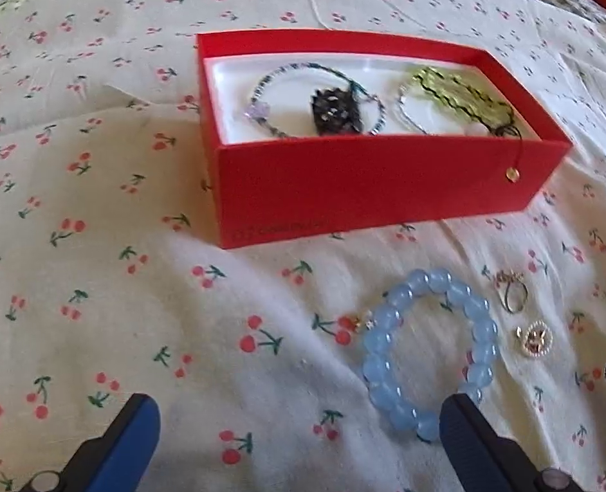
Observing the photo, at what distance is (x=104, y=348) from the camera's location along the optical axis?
5.26 inches

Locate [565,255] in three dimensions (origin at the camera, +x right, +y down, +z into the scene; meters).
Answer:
(0.152, 0.001, 0.193)

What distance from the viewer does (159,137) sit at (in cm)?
19.2

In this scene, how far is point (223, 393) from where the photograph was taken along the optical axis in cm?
13.2

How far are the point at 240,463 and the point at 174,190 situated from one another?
4.71 inches

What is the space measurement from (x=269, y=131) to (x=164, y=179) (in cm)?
5.5

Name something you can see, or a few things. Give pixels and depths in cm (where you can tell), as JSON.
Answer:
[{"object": "blue bead bracelet", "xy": [433, 339]}, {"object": "red box", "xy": [378, 191], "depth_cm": 16.3}]

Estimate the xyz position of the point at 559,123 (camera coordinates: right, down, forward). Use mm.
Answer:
(208, -107, 264)

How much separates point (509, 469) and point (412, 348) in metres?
0.09

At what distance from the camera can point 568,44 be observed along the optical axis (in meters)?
0.37

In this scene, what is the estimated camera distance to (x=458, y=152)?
6.03 inches

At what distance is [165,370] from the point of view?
0.435 feet

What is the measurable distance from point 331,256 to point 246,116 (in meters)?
0.07

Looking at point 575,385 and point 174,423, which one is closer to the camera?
point 174,423

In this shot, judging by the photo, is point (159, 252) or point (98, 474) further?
point (159, 252)

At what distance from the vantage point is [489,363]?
154 millimetres

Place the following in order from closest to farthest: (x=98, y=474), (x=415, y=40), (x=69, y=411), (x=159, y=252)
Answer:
(x=98, y=474) → (x=69, y=411) → (x=159, y=252) → (x=415, y=40)

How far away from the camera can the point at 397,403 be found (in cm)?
14.2
